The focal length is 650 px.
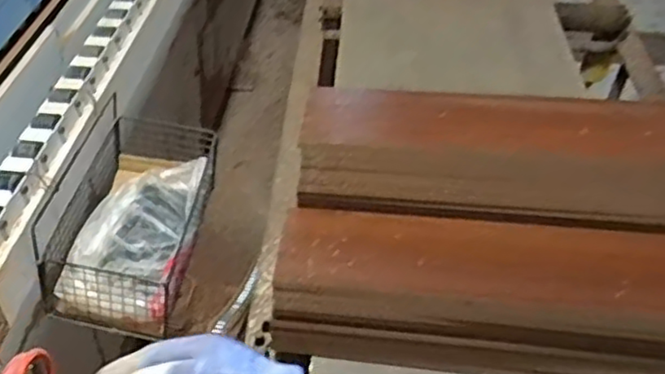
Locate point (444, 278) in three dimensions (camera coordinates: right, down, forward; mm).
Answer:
(104, 92, 684)

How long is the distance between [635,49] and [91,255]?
51.57 inches

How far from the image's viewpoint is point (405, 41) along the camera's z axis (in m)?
1.38

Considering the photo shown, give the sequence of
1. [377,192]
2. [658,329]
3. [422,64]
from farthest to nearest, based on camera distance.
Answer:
[422,64], [377,192], [658,329]

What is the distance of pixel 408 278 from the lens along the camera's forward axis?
2.222ft

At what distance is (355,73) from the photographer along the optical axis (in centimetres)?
137.3

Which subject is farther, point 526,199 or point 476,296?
point 526,199

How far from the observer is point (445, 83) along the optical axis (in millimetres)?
1414

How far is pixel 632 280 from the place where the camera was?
0.68 meters

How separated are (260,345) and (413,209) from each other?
0.795ft

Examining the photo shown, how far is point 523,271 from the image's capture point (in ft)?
2.30

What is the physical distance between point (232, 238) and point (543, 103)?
1.30 metres

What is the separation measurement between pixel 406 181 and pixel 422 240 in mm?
66

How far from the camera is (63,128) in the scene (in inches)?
26.40

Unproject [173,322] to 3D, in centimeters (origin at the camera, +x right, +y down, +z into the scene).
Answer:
(-39.4, 33.4, 156.4)

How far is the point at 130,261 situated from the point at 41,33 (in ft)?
1.18

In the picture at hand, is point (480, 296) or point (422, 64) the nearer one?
point (480, 296)

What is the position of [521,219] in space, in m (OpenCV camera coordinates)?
(0.188, 0.037, 0.751)

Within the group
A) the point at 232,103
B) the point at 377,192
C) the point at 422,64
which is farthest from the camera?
the point at 232,103

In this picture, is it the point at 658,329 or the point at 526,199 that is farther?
the point at 526,199

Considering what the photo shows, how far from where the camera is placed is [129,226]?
73.2 centimetres

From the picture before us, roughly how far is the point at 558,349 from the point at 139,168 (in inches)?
20.24

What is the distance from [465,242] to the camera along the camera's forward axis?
0.73 meters
